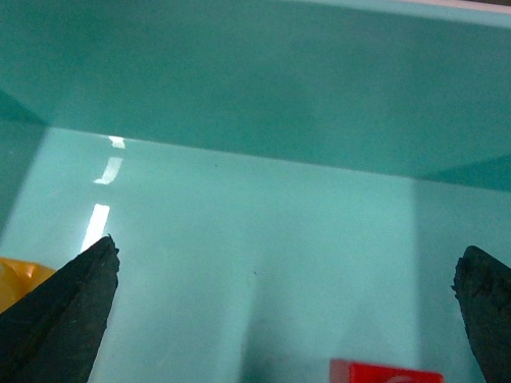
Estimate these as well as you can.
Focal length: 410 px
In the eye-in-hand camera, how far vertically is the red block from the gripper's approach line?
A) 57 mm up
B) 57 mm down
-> B) 57 mm down
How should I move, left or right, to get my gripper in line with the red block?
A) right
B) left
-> A) right
